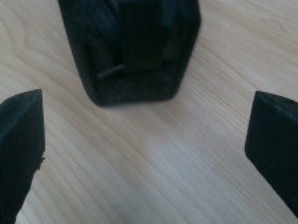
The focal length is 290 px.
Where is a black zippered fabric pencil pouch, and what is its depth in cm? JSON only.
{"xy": [128, 21], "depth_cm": 13.3}
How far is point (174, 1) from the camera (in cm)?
14.4
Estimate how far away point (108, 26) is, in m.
0.140
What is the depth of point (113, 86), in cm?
16.5
